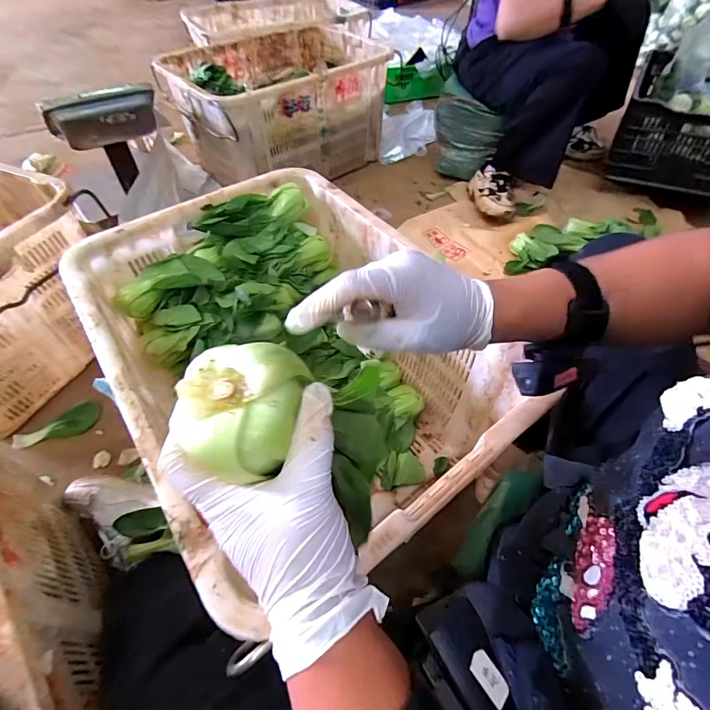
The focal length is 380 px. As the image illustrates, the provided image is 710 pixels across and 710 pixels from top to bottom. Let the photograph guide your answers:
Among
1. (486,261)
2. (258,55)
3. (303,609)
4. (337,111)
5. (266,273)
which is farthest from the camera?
(258,55)

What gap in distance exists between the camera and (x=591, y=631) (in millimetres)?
168

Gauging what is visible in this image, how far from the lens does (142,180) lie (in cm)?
116.2

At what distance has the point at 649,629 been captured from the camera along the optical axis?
13.8cm

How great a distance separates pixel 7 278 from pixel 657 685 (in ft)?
3.14

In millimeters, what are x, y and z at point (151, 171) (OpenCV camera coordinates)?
(-620, -560, 1187)

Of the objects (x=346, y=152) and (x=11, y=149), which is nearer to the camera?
(x=346, y=152)

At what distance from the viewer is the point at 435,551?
2.221 feet

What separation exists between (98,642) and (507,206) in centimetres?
131.8

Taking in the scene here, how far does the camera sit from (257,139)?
1.12 metres

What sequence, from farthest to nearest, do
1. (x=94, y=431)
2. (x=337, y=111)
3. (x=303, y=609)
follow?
1. (x=337, y=111)
2. (x=94, y=431)
3. (x=303, y=609)

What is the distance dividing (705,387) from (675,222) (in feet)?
4.61

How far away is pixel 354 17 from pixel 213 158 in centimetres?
83.7

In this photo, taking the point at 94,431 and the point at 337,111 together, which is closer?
the point at 94,431

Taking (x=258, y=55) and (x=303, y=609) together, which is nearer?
(x=303, y=609)

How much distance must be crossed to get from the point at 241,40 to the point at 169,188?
1.917 ft

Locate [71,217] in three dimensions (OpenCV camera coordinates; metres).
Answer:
(-0.550, -0.267, 0.759)

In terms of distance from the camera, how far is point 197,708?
0.31m

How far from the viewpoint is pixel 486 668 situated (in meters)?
0.19

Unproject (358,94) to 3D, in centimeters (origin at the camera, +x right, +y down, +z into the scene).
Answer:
(1.4, -84.1, 123.5)

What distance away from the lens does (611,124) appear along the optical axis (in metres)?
1.47

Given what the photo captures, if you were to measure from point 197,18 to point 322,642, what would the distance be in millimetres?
2154

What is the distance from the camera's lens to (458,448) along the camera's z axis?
73.2 cm
